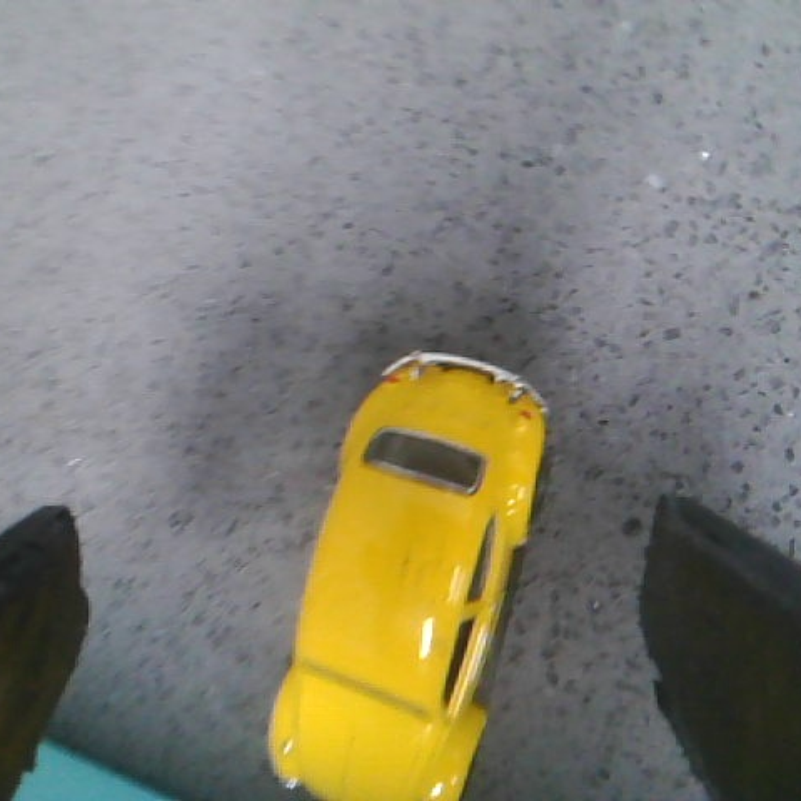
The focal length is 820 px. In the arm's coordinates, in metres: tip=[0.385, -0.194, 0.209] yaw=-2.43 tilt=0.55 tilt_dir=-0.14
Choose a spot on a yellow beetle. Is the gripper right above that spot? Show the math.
Yellow beetle: pixel (379, 718)
Where the gripper would land: (439, 550)
Error right in the picture ≈ -0.012 m
Error up in the picture ≈ -0.036 m
Picture right, in the arm's axes = (cos(yaw), sin(yaw)) = (cos(-2.43), sin(-2.43)) = (-0.757, -0.653)
Picture up, in the arm's axes = (-sin(yaw), cos(yaw)) = (0.653, -0.757)
Move = error right · picture right + error up · picture up = -0.012 · (-0.757, -0.653) + (-0.036) · (0.653, -0.757) = (-0.014, 0.035) m
Goal = tip + move = (0.385, -0.194) + (-0.014, 0.035) = (0.371, -0.159) m
Distance to move = √((-0.014)² + 0.035²) = 0.038 m
Lined up (within 0.02 m)? 0.038 ≥ 0.02, so no
